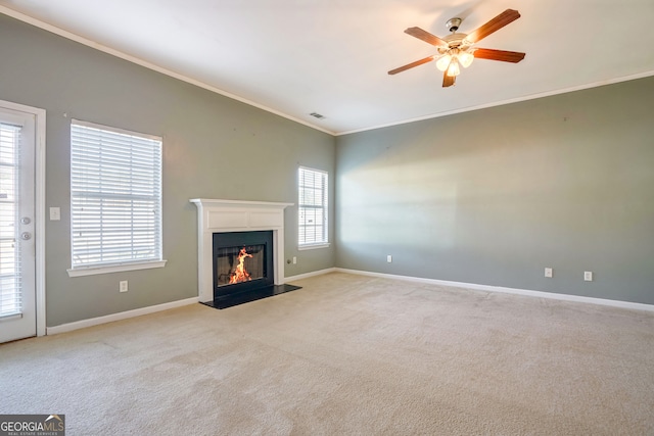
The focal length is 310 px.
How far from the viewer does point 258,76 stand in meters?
3.85

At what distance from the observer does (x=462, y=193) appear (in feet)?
16.6

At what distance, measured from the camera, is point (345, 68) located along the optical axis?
364 centimetres

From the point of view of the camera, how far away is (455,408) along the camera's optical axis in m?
1.85

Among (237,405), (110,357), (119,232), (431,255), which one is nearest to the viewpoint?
(237,405)

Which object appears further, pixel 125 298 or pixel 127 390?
pixel 125 298

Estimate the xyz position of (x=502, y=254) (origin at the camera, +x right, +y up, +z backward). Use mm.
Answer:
(2691, -565, -4734)

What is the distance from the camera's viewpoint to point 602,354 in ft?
8.51

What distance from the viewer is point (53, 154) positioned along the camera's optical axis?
293 centimetres

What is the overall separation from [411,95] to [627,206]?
10.3ft

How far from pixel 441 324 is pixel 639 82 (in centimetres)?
393

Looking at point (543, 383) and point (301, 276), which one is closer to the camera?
point (543, 383)

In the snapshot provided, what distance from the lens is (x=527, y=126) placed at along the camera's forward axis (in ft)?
14.9

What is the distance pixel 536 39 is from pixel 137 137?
4.32m

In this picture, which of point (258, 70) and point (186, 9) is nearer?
point (186, 9)

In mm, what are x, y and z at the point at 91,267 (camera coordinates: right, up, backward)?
(-2401, -500, -3143)

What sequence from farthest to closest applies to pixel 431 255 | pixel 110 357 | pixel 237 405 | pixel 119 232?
pixel 431 255
pixel 119 232
pixel 110 357
pixel 237 405

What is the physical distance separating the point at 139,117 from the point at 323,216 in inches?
143

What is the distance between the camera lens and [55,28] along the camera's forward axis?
114 inches

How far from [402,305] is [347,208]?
2748 mm

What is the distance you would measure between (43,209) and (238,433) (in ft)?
9.14

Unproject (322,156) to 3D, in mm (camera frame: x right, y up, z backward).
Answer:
(-92, 1232, -6195)

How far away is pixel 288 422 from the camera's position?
1.73 metres
